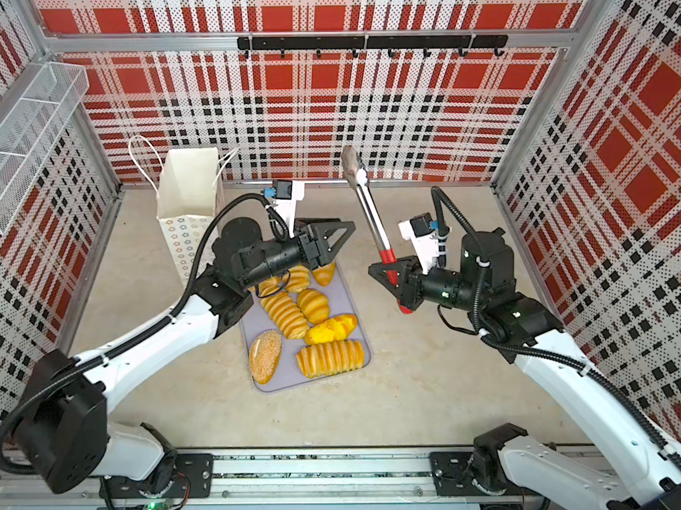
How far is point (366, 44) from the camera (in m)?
0.896
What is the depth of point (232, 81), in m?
1.016
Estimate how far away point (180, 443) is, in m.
0.784
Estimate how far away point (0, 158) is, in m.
0.748
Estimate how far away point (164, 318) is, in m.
0.530
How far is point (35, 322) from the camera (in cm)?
90.1
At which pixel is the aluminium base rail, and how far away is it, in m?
(432, 493), 0.747 m
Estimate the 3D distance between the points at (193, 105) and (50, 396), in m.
0.797
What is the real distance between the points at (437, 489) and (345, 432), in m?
0.184
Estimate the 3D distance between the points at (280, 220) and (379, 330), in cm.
45.5
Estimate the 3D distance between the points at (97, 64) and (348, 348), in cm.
87.4
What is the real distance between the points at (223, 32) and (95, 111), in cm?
42.1
